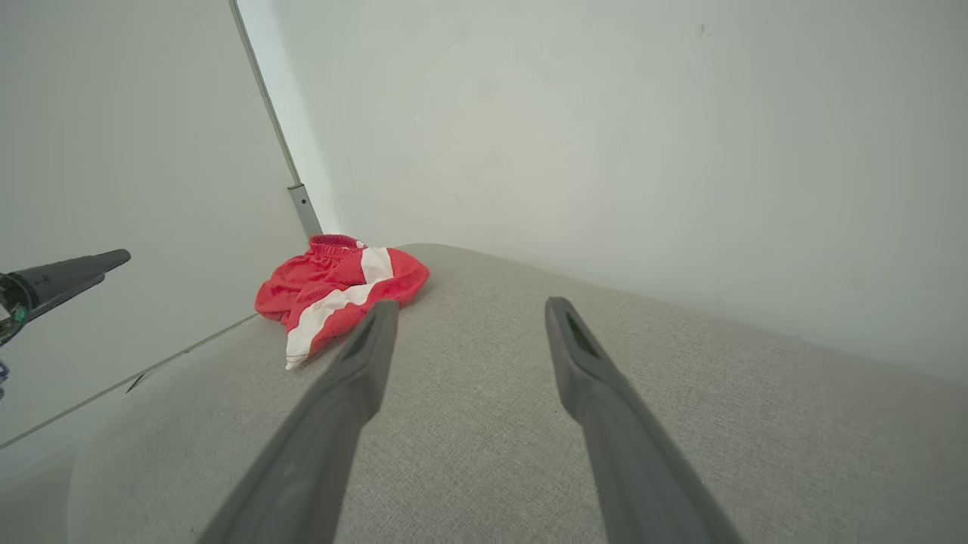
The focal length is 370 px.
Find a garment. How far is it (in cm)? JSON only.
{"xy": [333, 291], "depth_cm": 42.5}
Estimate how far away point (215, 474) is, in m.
0.267
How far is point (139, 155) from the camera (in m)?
0.763
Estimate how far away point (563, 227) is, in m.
0.599
